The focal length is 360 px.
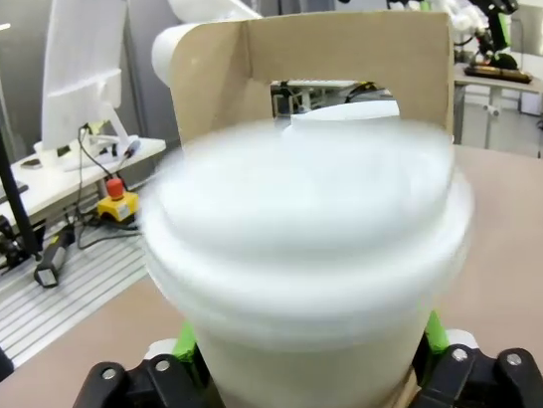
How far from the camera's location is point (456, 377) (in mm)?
78

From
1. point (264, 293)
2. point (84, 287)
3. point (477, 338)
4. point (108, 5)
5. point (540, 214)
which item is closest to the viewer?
point (264, 293)

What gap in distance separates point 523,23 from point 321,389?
20.651 feet

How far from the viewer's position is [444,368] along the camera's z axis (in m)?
0.082

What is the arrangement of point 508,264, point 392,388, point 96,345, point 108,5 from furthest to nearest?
point 108,5
point 508,264
point 96,345
point 392,388

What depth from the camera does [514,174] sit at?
1.660 ft

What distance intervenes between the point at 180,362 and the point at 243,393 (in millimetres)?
21

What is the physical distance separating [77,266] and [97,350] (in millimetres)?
456

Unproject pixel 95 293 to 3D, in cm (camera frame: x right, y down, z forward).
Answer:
(-31.0, 15.5, 57.2)

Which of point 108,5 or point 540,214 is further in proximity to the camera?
point 108,5

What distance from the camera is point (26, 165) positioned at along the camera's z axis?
3.246 ft

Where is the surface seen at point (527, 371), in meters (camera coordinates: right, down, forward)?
(0.068, 0.045, 0.072)

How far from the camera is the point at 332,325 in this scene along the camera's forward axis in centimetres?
6.5

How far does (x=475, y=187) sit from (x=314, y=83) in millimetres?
1702

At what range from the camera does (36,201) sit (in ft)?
2.315

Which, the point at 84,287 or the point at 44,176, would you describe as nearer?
the point at 84,287

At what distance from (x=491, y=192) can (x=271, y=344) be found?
1.650 ft

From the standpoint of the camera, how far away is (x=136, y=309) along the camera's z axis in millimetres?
316

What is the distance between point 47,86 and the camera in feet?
1.963

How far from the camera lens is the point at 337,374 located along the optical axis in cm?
7.7

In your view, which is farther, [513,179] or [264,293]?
[513,179]

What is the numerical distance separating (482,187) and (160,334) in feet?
1.551

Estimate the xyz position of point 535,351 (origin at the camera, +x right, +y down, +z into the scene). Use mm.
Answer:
(204, 115, 210)
